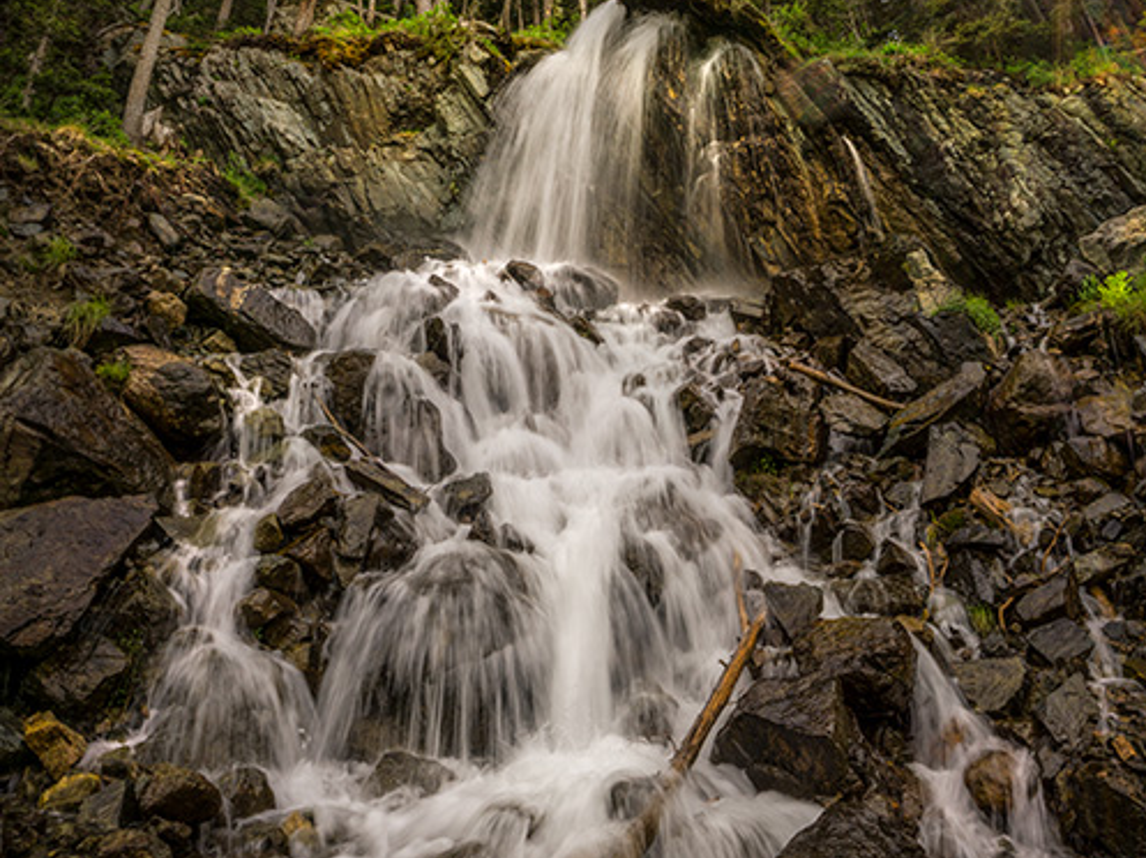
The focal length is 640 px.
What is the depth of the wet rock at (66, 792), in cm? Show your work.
Edge pixels: (39, 801), (100, 779)
True size ≈ 40.7 cm
Size in the image = √((100 - 39)² + (801 - 779)²) = 65 px
Distance from the camera = focal length · true size / size in the image = 640 · 40.7 / 65 = 400.7 cm
